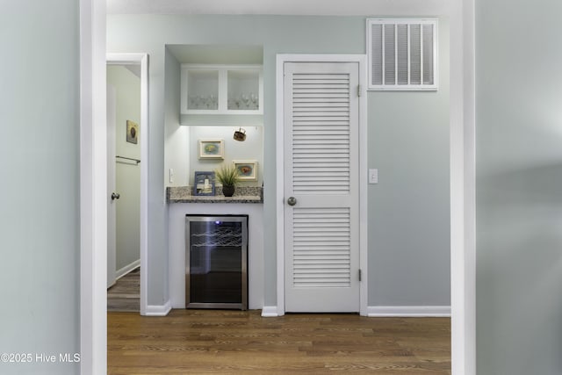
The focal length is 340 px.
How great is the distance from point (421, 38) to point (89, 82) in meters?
2.46

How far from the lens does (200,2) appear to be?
2502mm

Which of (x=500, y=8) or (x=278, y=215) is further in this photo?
(x=278, y=215)

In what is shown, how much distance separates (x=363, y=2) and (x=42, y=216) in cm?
238

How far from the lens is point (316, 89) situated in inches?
109

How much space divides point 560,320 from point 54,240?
1.95 m

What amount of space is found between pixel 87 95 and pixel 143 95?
1538 millimetres

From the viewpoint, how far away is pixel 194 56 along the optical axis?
3.02 m

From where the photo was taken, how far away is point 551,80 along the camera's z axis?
137 cm

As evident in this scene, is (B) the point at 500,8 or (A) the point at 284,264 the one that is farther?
(A) the point at 284,264

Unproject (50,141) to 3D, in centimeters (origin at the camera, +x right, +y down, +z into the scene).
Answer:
(-80, -16, 120)

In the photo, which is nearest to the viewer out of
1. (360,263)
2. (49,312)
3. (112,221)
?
(49,312)

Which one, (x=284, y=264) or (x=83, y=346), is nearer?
(x=83, y=346)

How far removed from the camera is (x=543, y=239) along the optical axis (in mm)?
1364

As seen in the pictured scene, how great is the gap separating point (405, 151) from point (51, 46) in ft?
7.79

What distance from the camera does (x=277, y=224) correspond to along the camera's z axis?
278 centimetres

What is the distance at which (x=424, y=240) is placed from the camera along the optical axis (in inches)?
108

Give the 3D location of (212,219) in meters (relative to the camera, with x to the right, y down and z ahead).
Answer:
(-0.57, 0.27, 2.86)

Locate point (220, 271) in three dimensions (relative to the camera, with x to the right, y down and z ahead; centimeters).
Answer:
(-50, 70, 286)

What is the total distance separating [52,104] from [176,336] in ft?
5.77

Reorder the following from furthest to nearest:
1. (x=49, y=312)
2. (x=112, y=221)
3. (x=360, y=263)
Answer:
1. (x=112, y=221)
2. (x=360, y=263)
3. (x=49, y=312)

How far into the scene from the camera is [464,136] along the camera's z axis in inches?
54.7

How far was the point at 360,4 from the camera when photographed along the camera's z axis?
8.21 feet
